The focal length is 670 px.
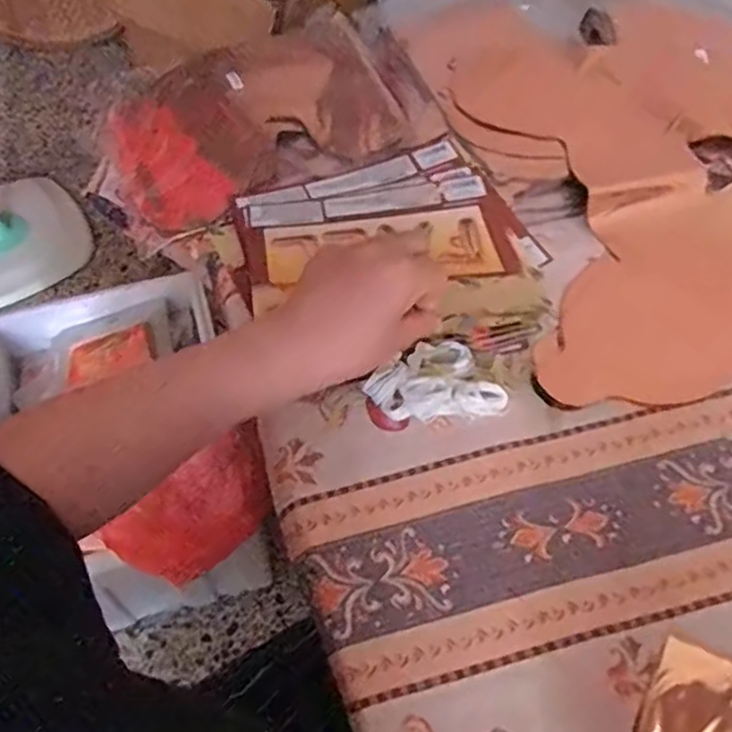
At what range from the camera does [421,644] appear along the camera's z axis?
396 millimetres

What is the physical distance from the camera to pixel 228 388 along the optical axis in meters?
0.375

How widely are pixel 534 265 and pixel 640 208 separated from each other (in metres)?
0.137

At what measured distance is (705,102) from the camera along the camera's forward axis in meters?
0.612

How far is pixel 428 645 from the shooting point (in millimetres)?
396

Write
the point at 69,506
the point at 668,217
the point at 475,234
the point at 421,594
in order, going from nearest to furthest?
the point at 69,506, the point at 421,594, the point at 475,234, the point at 668,217

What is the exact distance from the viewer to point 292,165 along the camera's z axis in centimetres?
61.0

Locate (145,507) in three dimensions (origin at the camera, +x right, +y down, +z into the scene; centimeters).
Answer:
(-26.7, 17.2, 78.9)

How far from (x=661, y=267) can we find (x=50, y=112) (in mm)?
1588

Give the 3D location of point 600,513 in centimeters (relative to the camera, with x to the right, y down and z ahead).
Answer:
(14.8, 9.3, 44.4)

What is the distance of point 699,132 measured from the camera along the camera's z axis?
59.5cm

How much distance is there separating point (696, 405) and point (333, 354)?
271 millimetres

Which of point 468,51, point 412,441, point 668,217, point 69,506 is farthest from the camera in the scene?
point 468,51

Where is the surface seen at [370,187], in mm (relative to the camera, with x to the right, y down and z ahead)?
(2, -146, 546)

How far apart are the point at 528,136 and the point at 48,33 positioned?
5.731 feet

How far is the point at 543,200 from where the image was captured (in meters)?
0.580

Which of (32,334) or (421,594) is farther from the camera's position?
(32,334)

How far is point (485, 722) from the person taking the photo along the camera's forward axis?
1.236 feet

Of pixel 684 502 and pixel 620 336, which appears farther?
pixel 620 336

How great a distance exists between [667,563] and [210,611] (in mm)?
803

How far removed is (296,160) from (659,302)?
32.9 centimetres

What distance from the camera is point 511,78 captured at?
2.066 feet

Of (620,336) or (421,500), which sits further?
(620,336)
